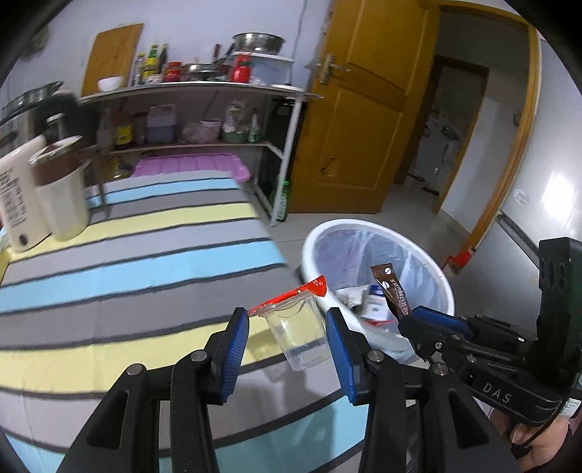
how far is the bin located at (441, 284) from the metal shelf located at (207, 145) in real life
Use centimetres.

115.7 cm.

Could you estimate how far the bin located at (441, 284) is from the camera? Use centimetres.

29.5 cm.

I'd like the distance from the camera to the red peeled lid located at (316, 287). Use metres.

0.113 m.

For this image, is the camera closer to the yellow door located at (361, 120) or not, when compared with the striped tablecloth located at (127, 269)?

No.

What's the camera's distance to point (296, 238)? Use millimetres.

1202 mm.

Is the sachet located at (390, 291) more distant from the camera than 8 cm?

Yes.

